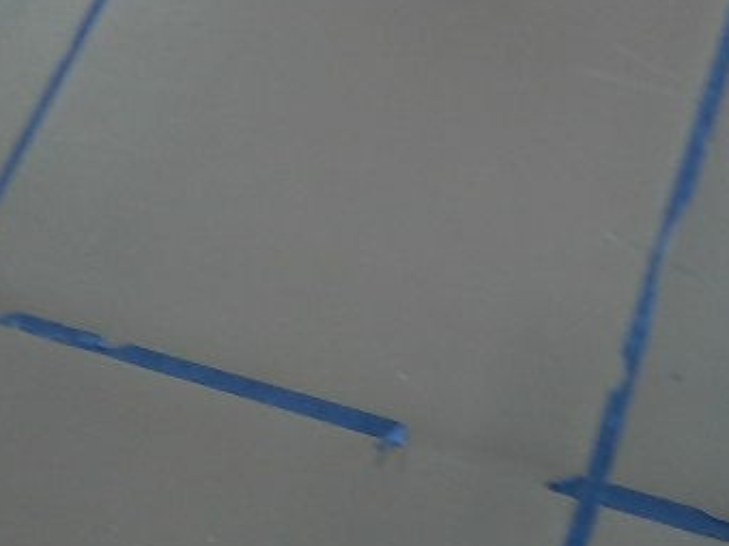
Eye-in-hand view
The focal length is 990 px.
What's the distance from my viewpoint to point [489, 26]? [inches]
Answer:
21.2 inches, roughly.
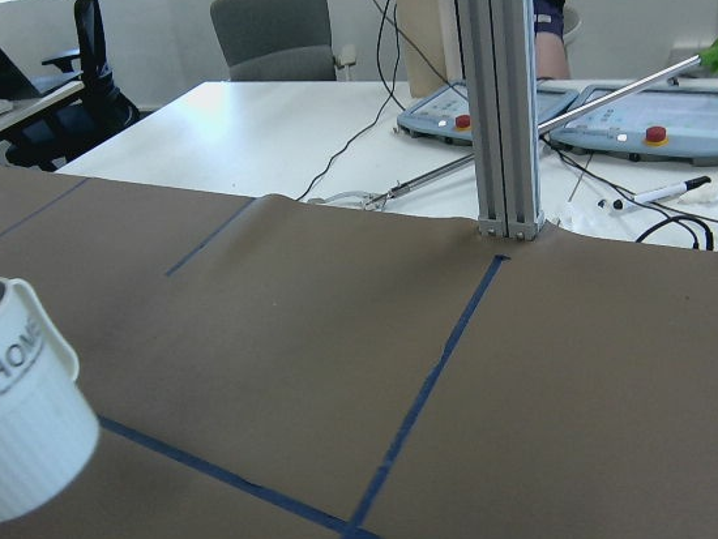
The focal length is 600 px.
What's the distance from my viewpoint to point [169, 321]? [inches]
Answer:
27.4 inches, roughly.
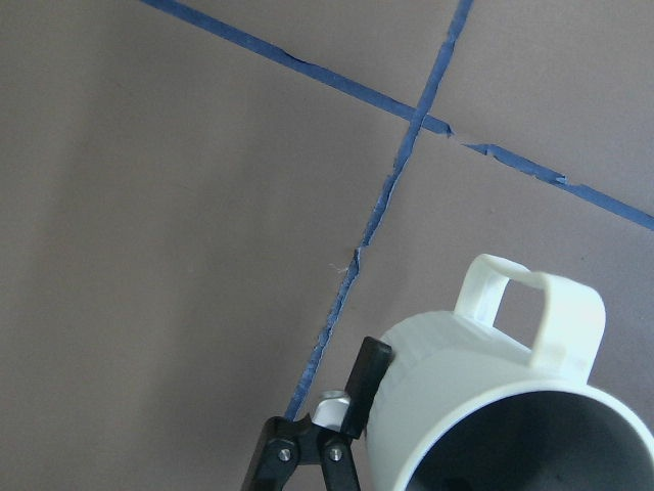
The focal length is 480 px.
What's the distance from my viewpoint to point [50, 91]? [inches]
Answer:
13.1 inches, roughly.
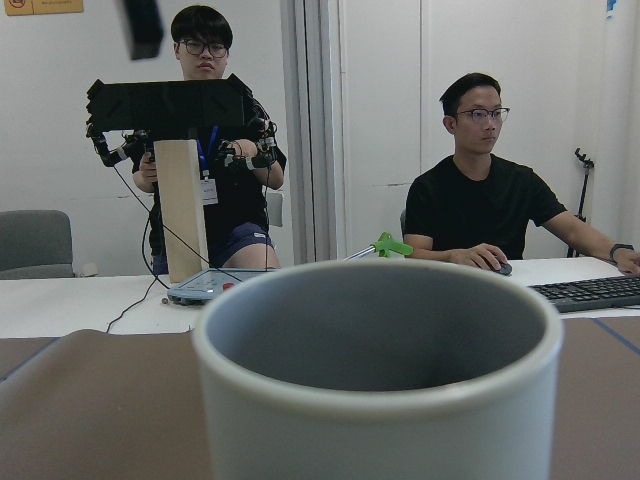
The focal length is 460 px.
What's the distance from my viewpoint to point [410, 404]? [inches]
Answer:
3.1 inches, roughly.
